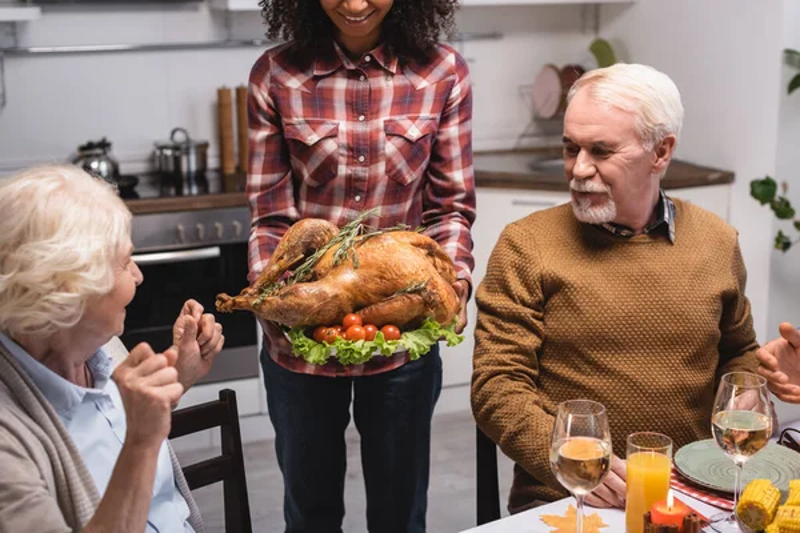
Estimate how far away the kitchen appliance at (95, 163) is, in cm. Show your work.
Opposite edges: (76, 150), (120, 174)
True size ≈ 16.7 cm
Size in pixels = sqrt((120 - 76)^2 + (174 - 150)^2) = 50 px
Focal length ≈ 1100 px
Depth = focal length * true size / size in pixels = 1100 * 16.7 / 50 = 367.4 cm
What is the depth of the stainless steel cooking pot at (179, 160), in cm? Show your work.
Opposite edges: (179, 126), (179, 193)
True size ≈ 23.8 cm
Size in pixels = 193 - 126 = 67 px
Depth = focal length * true size / size in pixels = 1100 * 23.8 / 67 = 390.7 cm
